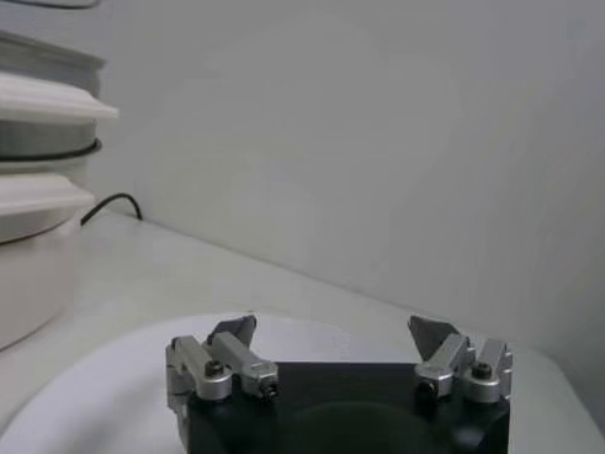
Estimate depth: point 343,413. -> 5.3 inches.
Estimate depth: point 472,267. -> 20.7 inches.
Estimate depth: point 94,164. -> 26.2 inches.
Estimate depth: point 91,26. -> 24.5 inches.
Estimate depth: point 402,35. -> 19.5 inches.
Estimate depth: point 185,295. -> 17.7 inches.
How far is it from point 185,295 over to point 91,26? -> 17.9 inches.
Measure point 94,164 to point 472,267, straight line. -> 23.4 inches.
